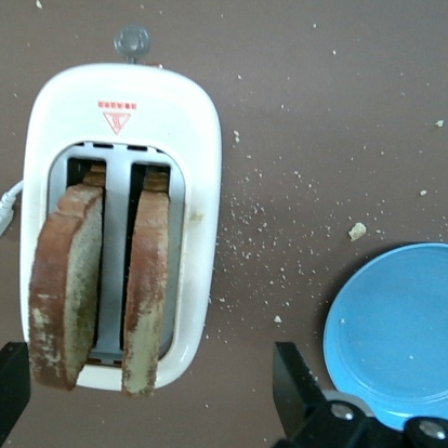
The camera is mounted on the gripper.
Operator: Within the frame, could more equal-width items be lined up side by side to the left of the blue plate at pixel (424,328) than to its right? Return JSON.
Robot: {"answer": "yes"}
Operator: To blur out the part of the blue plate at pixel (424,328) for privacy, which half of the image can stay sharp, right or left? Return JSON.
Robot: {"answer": "left"}
